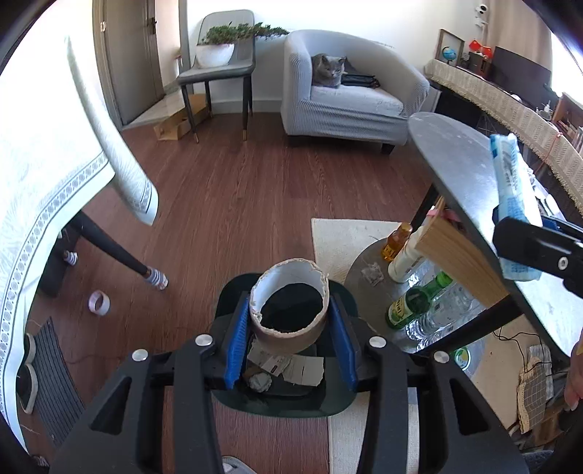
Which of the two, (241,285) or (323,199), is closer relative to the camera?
(241,285)

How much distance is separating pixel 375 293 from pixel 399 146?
1.20 metres

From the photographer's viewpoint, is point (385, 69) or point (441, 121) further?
point (385, 69)

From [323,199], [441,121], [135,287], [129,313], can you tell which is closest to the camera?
[441,121]

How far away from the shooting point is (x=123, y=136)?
1326mm

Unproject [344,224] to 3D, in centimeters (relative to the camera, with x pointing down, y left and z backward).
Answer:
(-6.5, -20.4, -81.8)

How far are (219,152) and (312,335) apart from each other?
3.872ft

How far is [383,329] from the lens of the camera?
455 millimetres

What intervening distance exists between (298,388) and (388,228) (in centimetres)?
66.2

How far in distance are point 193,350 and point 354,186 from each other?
0.99 m

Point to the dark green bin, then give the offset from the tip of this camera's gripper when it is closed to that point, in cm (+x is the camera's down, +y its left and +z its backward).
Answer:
(281, 399), offset (34.2, 2.0, -30.6)

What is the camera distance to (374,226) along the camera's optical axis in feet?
2.69

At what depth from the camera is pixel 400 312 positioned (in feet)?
1.33

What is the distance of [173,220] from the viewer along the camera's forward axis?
79.3cm

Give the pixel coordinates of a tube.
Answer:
[290,313]

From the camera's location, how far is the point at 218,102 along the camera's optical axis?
134.9 cm

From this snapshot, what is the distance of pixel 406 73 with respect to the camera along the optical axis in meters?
0.77

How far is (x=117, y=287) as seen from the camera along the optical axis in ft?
1.98

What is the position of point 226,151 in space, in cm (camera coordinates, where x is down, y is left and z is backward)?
(-47.7, 33.3, -109.3)
